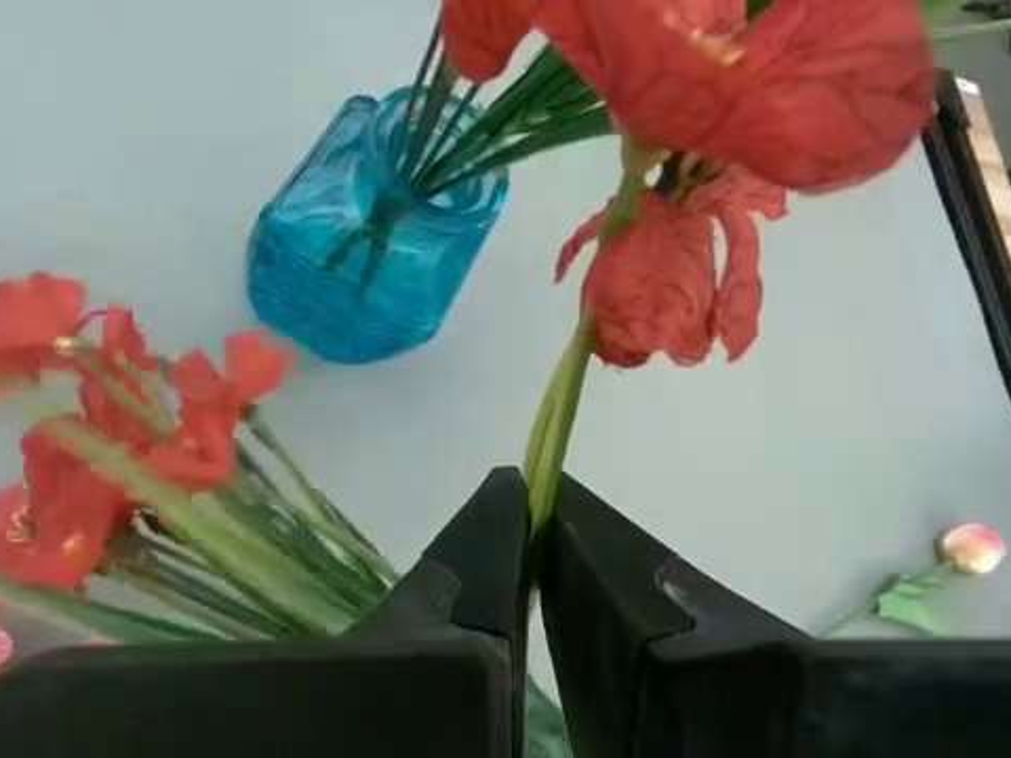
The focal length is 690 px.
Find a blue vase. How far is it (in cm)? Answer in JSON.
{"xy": [361, 253], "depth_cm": 21.9}
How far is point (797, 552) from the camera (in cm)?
42.1
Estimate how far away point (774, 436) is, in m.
0.435
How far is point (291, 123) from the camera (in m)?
0.323
